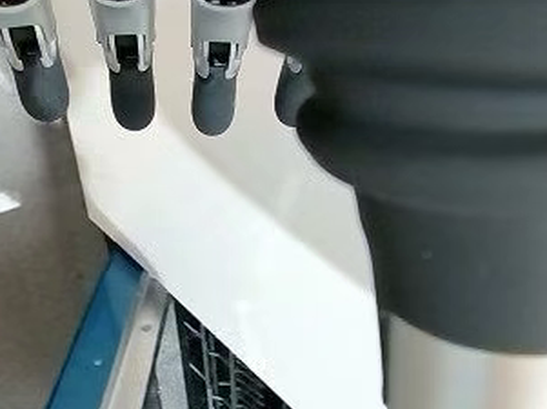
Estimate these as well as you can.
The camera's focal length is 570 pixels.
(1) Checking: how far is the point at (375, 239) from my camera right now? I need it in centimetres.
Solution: 7.0 centimetres
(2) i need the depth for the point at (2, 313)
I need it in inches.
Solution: 27.3 inches
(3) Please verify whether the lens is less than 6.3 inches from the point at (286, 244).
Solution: Nope
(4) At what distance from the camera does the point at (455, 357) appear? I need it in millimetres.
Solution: 69 millimetres
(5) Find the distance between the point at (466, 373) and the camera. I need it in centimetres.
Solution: 6.9 centimetres
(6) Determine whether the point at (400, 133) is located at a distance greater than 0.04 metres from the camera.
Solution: Yep
